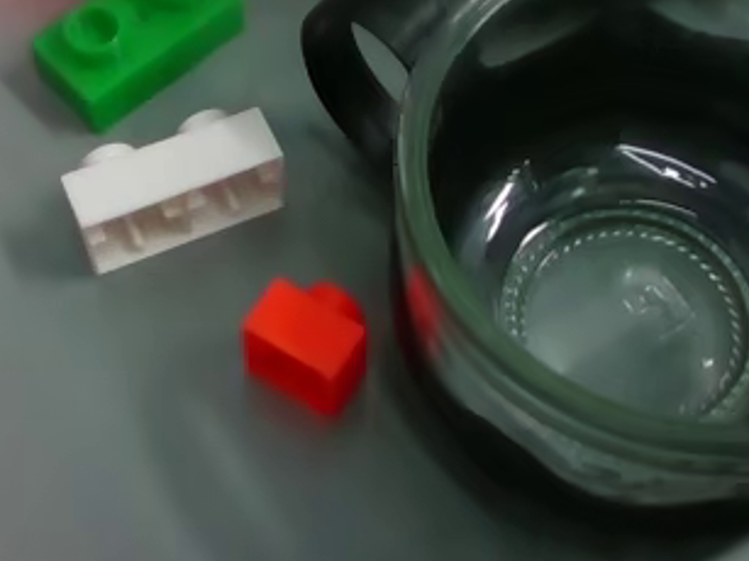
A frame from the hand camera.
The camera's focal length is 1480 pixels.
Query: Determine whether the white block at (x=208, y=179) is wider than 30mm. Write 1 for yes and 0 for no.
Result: 0
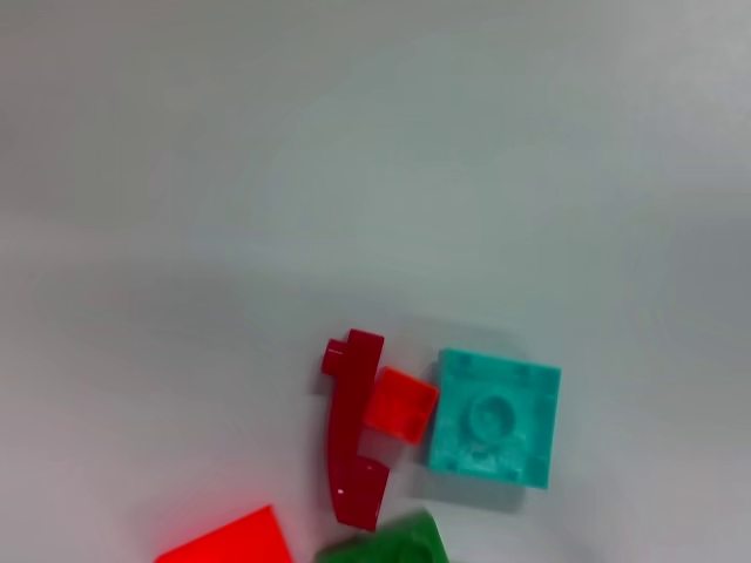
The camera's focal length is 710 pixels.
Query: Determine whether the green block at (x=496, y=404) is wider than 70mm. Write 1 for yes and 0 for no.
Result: 0
